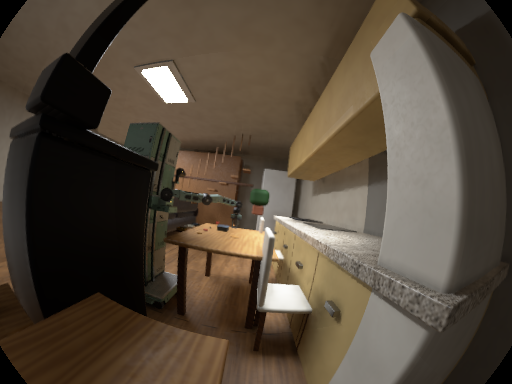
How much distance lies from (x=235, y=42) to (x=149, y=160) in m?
1.867

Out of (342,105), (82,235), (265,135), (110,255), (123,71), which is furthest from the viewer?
(265,135)

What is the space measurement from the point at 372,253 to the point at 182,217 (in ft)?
14.918

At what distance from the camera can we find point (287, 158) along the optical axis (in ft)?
22.518

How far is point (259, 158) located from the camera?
7127mm

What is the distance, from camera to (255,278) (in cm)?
131.0

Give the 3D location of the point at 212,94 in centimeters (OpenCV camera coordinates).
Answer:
(-83.7, -187.6, 304.7)

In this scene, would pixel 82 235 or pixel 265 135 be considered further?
pixel 265 135

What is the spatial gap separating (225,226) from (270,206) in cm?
304.0

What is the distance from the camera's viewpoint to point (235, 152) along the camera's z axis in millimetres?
7027

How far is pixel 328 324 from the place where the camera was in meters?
0.724

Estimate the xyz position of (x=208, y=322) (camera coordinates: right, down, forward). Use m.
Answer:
(-0.424, 1.165, 1.275)

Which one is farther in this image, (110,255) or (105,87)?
(110,255)

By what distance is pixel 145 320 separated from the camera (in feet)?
1.599

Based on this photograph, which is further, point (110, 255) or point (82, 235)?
point (110, 255)

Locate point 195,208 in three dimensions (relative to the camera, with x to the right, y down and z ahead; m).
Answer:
(-1.832, 0.500, 5.230)

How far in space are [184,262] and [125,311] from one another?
0.836m

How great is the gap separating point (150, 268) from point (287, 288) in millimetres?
1329

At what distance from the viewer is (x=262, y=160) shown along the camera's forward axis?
7.122 meters

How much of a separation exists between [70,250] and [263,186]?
4.758 meters

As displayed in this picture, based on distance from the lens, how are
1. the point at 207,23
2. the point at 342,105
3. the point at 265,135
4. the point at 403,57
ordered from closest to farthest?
the point at 403,57
the point at 342,105
the point at 207,23
the point at 265,135

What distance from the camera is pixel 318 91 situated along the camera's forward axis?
2529mm

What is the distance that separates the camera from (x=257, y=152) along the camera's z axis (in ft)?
21.811
